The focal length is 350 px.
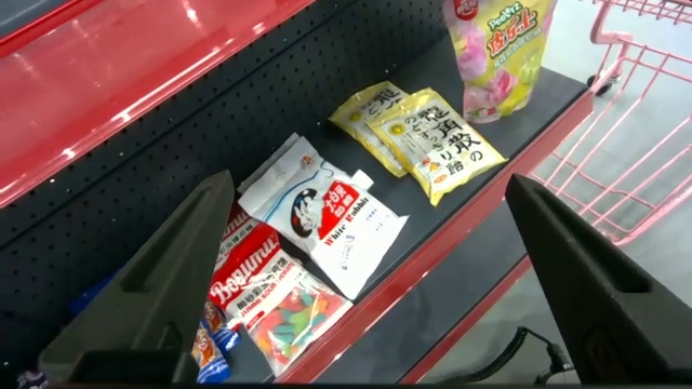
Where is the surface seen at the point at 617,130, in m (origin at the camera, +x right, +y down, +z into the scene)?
(0.819, -0.222, 1.067)

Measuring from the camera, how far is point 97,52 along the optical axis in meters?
0.123

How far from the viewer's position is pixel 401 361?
78.2 centimetres

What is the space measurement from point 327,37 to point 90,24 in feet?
1.593

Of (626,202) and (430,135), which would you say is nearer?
(430,135)

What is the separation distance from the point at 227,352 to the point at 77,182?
292 millimetres

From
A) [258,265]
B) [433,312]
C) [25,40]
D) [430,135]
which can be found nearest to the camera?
[25,40]

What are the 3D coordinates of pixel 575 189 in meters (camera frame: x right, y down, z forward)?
(0.649, -0.039, 1.002)

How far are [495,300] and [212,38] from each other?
87.1 centimetres

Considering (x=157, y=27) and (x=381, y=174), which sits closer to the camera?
(x=157, y=27)

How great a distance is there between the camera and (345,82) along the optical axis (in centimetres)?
62.5

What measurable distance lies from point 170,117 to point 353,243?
0.301m

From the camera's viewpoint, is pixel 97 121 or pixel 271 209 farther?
pixel 271 209

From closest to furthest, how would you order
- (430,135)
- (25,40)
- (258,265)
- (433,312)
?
(25,40), (258,265), (430,135), (433,312)

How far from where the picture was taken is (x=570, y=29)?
1207 millimetres

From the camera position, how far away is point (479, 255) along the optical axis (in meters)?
0.865

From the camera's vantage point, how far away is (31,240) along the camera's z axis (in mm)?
457

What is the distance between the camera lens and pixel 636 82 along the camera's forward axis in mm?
1133

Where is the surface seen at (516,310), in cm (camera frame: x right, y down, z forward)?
(42.5, 26.8, 88.8)

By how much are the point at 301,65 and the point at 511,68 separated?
315 millimetres

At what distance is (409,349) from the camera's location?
792mm

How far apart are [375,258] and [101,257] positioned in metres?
0.403

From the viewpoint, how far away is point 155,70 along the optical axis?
13.1 centimetres
